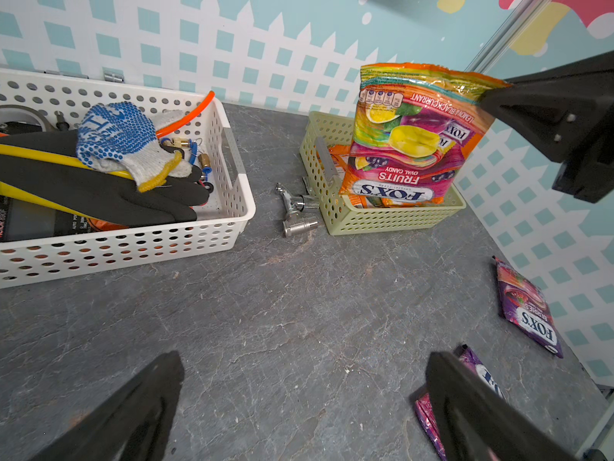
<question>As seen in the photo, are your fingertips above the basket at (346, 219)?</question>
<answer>no</answer>
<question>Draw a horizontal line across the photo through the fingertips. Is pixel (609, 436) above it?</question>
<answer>no</answer>
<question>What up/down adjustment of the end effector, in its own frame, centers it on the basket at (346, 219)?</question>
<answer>down: 0.088 m</answer>
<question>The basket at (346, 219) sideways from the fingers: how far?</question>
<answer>right: 0.072 m</answer>
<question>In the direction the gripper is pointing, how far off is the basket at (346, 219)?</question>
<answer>roughly 0.296 m</answer>
